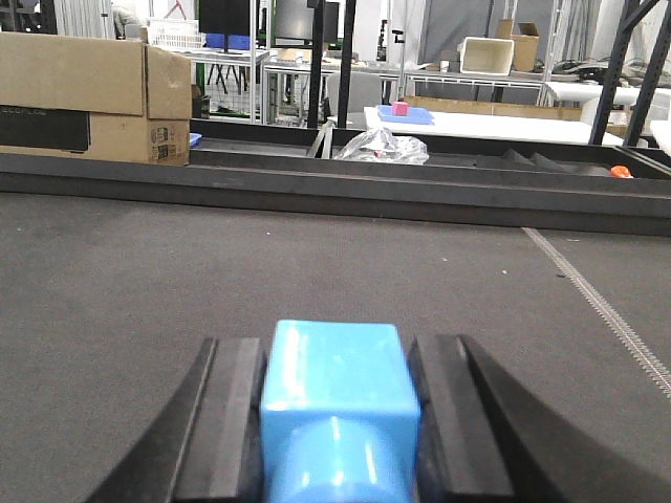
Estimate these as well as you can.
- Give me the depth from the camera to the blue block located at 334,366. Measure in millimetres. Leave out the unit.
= 100
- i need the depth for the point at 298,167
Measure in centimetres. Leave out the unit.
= 122.7
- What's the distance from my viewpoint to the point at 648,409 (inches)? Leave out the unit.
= 21.3
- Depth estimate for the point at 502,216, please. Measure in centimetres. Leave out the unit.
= 99.8
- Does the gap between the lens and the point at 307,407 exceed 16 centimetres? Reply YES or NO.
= NO
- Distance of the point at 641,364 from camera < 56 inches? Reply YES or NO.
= YES
